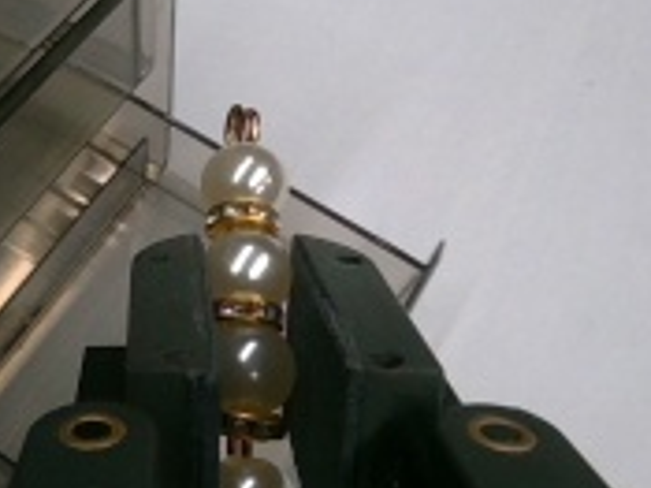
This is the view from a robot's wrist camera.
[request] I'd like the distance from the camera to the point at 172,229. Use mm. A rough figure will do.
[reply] 188 mm
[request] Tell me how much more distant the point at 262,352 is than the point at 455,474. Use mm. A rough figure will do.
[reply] 24 mm
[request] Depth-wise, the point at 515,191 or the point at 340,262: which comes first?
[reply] the point at 340,262
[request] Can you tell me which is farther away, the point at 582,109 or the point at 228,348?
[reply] the point at 582,109
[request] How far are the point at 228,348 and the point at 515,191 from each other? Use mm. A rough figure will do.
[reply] 137 mm
